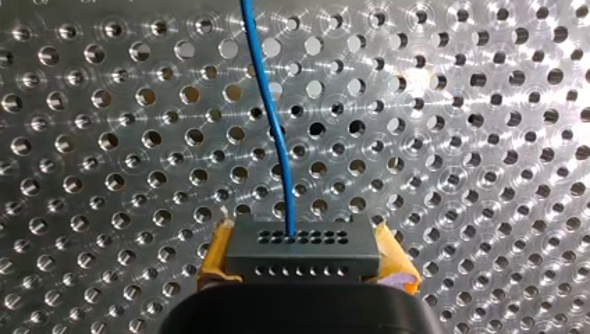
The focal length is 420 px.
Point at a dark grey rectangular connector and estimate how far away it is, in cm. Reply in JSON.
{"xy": [330, 252], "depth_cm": 11.9}
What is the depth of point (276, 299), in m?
0.086
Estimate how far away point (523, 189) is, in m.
0.225
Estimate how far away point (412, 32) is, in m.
0.199
